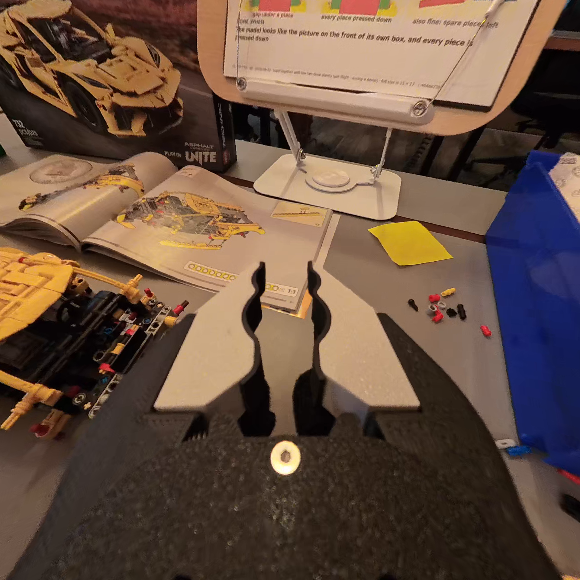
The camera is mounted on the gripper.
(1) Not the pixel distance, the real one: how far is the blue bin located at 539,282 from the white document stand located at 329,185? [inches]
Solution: My estimate is 11.3 in.
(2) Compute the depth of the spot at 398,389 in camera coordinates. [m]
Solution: I'd estimate 0.067 m.
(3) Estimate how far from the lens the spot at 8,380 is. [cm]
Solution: 13.2 cm.
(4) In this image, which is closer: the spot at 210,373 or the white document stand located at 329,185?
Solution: Pretty sure it's the spot at 210,373.
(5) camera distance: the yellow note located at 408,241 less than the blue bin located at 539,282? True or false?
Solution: False
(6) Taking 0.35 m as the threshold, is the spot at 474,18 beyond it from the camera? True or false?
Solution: False
